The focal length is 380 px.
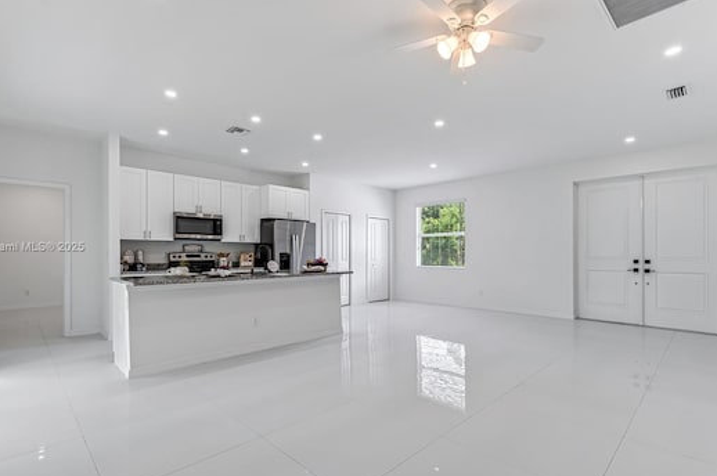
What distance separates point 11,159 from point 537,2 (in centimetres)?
614

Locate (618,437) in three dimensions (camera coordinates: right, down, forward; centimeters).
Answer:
(164, 127, 243)

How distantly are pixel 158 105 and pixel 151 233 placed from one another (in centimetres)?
228

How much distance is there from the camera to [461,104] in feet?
13.7

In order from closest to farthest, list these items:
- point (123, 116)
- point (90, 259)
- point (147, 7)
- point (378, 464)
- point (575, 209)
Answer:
point (378, 464), point (147, 7), point (123, 116), point (90, 259), point (575, 209)

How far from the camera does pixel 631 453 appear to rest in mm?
2252

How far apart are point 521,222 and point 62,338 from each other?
7.60 metres

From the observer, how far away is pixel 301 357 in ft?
13.7

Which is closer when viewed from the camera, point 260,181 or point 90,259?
point 90,259

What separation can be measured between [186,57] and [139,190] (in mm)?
3137

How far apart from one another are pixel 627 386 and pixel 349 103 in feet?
12.3

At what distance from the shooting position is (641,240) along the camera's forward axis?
6.07 m

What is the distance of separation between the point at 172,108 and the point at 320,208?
384 centimetres

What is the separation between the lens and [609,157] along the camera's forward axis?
6.30m

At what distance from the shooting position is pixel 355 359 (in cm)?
416

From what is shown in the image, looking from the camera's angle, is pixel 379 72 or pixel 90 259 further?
pixel 90 259

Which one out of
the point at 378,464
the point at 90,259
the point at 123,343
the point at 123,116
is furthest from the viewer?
the point at 90,259

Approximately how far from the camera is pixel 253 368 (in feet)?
12.4

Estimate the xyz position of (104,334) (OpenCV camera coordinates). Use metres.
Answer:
(-3.56, 1.35, 5.24)

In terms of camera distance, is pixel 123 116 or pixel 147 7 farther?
pixel 123 116

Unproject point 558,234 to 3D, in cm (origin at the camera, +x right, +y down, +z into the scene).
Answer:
(352, -5, 683)

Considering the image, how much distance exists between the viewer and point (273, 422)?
2.59 metres

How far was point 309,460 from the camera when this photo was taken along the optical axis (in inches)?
83.6
